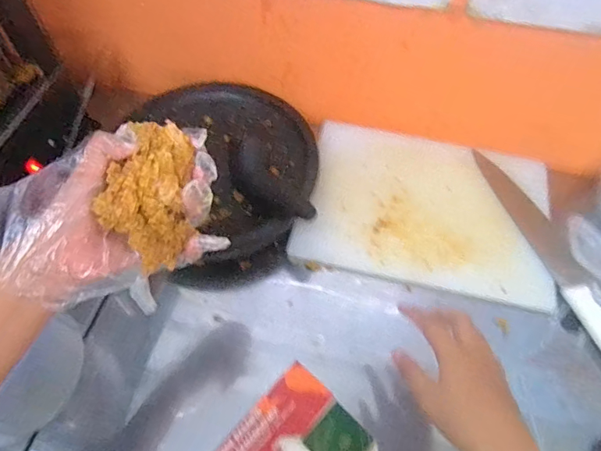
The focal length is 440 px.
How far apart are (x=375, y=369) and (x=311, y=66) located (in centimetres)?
44.8

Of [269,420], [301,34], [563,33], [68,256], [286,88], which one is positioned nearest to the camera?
[68,256]

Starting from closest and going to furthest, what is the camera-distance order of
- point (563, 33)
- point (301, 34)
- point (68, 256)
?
point (68, 256), point (563, 33), point (301, 34)

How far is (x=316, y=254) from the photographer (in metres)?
0.592

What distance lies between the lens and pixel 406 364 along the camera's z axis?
0.386m

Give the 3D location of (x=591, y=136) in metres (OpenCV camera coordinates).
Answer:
(0.407, -0.124, 0.614)

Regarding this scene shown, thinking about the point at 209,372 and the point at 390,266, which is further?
the point at 209,372

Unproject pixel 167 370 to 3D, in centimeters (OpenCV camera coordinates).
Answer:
(-21.2, 23.1, 70.0)

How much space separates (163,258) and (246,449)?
0.641 feet

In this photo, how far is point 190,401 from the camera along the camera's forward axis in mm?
698

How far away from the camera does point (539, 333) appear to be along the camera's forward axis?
53.7 cm

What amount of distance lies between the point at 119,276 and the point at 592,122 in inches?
24.64

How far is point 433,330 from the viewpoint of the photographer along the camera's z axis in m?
0.397

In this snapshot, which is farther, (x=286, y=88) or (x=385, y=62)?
(x=286, y=88)

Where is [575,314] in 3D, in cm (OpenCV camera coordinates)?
(34.6, 11.1, 55.1)

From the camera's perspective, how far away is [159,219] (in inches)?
13.26

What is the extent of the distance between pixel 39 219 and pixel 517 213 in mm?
599

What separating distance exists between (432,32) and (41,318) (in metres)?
0.525

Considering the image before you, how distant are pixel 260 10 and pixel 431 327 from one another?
0.447 metres

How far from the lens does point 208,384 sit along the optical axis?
0.709 meters

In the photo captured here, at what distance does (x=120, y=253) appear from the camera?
340 millimetres

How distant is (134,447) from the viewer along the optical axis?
2.162ft
